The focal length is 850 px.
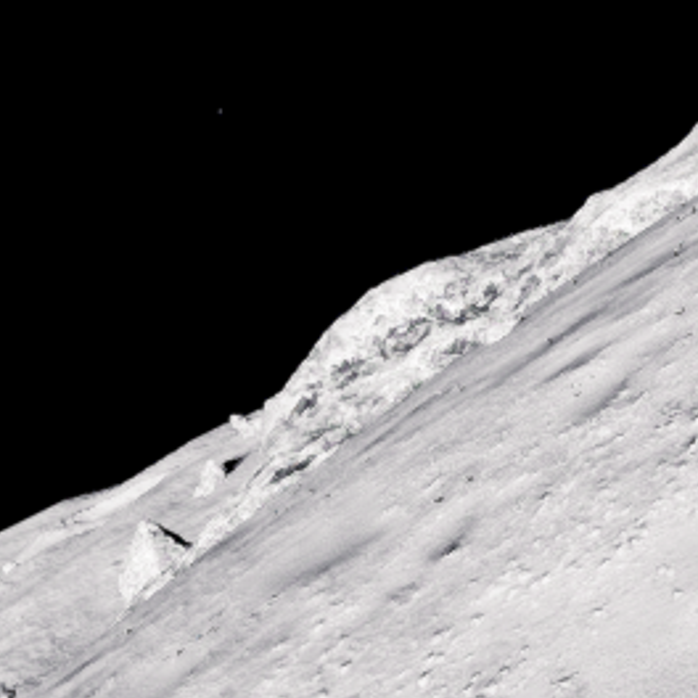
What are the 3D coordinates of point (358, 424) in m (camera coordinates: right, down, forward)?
(0.21, 1.08, 12.34)

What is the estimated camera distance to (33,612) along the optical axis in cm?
6928

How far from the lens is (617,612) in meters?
3.52

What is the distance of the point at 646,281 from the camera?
749 centimetres

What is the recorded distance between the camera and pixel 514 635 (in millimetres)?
3890

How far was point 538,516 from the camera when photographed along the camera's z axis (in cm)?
473

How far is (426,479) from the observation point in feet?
21.1

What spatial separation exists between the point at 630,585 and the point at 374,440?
5.99 metres

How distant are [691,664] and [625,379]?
9.24ft

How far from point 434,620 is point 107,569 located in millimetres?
69296

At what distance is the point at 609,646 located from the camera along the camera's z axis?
11.1ft

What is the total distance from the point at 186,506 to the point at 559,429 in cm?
7215

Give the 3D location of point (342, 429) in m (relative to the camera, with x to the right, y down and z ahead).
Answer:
(-0.02, 1.16, 12.45)

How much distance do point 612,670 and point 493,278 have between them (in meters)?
10.9

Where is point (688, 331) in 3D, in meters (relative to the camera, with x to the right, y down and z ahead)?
(2.20, -0.11, 5.21)

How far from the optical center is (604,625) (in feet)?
11.5

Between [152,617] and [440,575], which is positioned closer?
[440,575]

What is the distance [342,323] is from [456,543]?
9781mm

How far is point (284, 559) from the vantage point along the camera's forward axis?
7.02 meters
